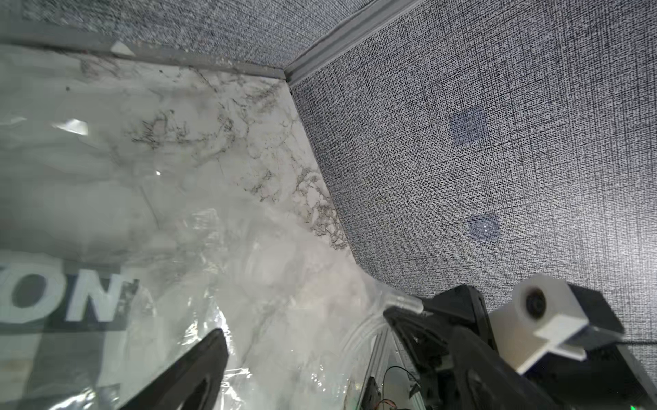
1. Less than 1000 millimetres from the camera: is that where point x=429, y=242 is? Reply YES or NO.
YES.
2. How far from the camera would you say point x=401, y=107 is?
52.8 centimetres.
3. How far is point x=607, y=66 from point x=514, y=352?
50.9 centimetres.
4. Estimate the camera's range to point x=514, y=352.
16.8 centimetres.
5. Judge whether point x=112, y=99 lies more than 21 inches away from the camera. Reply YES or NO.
NO.
